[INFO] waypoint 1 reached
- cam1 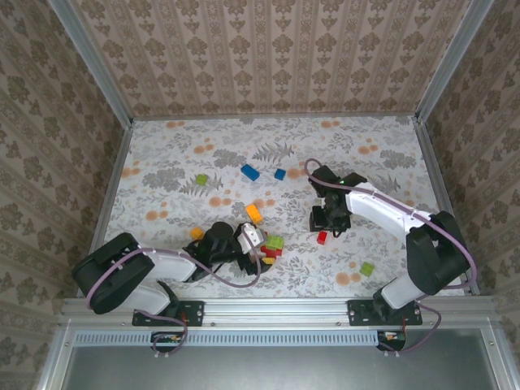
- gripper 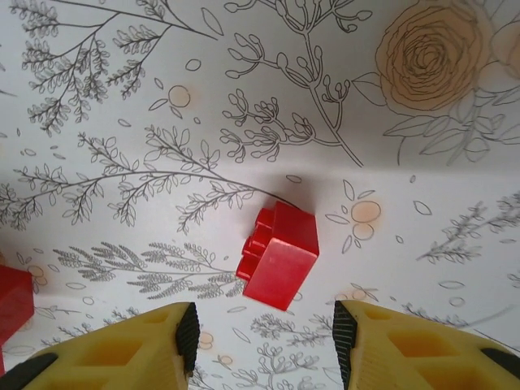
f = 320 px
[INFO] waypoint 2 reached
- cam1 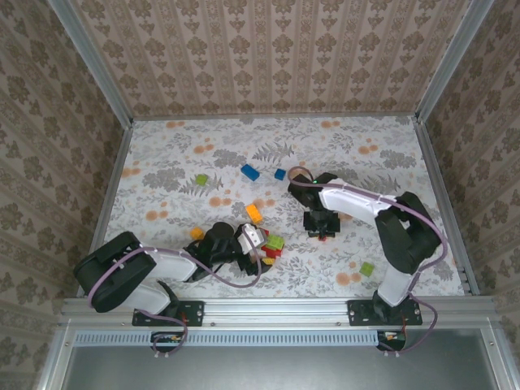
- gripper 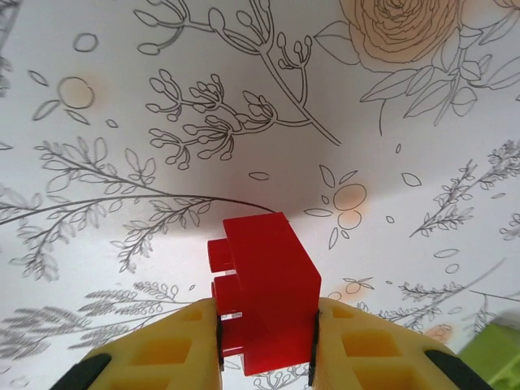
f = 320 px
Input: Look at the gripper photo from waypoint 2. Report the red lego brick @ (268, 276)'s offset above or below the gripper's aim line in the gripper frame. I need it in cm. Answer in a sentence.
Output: Offset is 2.0 cm up.
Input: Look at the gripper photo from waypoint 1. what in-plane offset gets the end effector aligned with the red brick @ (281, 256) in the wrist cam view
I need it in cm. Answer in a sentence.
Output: The offset is 0.6 cm right and 0.2 cm up.
